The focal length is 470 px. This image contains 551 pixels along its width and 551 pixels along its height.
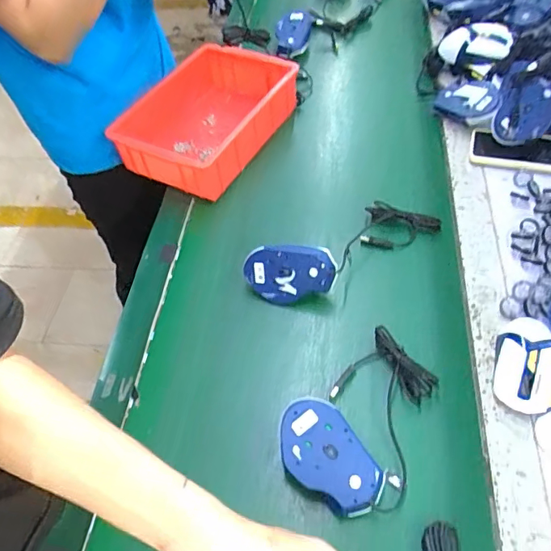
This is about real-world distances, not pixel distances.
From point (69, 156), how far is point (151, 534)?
0.645 meters

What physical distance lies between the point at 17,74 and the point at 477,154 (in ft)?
2.285

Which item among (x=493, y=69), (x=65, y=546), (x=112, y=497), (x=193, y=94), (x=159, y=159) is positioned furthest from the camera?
(x=193, y=94)

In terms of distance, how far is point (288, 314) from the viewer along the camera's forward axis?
24.54 inches

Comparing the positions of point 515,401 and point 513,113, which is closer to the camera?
point 515,401

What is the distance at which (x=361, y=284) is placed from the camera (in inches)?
25.27

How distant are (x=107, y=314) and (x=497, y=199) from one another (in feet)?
4.390

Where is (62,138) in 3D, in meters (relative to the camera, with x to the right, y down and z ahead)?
(-0.339, -0.218, 0.749)

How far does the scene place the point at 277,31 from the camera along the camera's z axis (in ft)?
3.100

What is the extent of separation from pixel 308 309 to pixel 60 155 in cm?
49.4

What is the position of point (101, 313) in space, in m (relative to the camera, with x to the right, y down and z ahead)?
(-0.605, 0.133, 1.636)

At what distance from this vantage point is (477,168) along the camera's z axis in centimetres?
72.6

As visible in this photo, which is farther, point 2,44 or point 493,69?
point 493,69

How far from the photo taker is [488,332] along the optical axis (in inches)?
22.38

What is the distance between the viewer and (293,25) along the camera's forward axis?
946 mm

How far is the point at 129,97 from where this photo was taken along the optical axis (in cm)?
73.5

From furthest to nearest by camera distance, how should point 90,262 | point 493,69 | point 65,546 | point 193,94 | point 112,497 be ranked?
point 90,262, point 193,94, point 493,69, point 65,546, point 112,497

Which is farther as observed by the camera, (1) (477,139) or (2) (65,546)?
(1) (477,139)

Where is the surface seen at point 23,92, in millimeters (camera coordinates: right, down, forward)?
(-376, -273, 703)

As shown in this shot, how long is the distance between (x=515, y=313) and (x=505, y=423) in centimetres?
13.9

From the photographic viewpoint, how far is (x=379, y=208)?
2.235 feet

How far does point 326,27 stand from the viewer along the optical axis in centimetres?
100.2

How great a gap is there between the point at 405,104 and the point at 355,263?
0.424m
